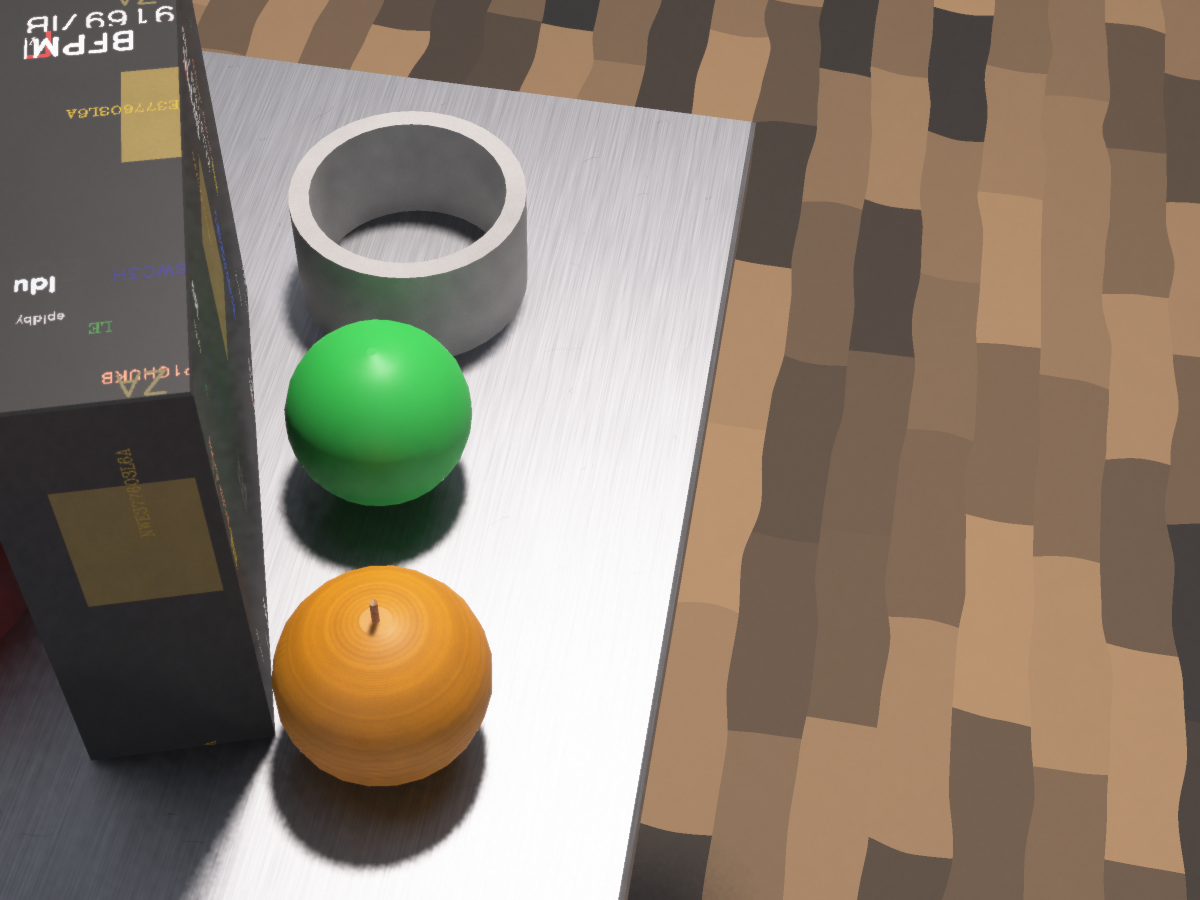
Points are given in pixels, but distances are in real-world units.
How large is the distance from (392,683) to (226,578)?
61mm

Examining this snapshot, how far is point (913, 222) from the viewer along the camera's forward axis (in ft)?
5.35

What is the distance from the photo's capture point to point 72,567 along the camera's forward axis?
0.52 metres

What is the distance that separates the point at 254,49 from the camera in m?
1.75

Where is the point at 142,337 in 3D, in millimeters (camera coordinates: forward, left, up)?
(483, 120, 30)

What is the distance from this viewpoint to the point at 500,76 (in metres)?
1.74

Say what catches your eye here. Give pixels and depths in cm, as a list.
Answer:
- ball [378, 412]: 62.4 cm

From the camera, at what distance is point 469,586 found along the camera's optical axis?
2.141ft

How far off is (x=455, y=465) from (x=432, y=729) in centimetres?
12.3

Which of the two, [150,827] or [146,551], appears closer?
[146,551]

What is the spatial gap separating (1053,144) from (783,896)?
31.52 inches

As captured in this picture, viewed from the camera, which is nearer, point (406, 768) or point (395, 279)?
point (406, 768)

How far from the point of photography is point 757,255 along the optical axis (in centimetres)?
160.1

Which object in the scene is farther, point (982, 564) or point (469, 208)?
point (982, 564)

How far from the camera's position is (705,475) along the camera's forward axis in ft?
4.76

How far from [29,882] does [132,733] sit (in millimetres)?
55

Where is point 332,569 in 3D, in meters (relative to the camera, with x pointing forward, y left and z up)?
(0.656, 0.096, -0.043)

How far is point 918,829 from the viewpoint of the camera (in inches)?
49.89
